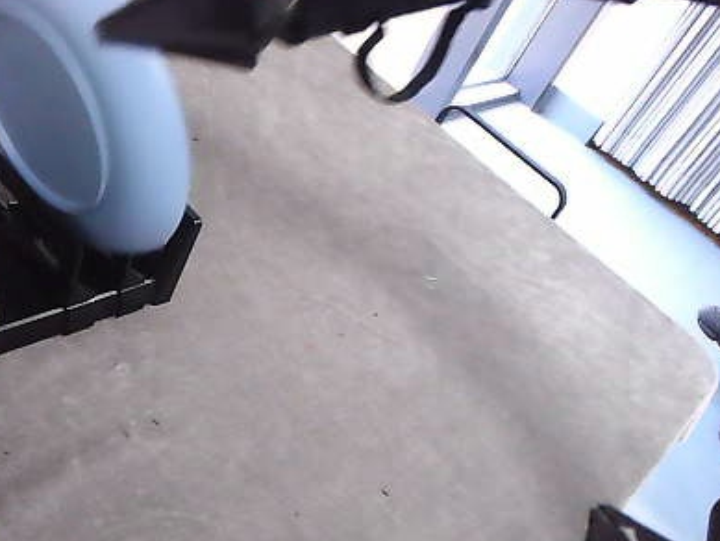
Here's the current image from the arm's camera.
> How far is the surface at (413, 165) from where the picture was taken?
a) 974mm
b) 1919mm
a
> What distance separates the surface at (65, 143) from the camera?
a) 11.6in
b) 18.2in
b
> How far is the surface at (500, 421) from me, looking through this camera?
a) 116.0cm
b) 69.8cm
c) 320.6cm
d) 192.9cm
b
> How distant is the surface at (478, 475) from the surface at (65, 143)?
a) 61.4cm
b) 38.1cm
b
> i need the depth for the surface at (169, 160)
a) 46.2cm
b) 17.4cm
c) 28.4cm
a
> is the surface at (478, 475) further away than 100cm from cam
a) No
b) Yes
a
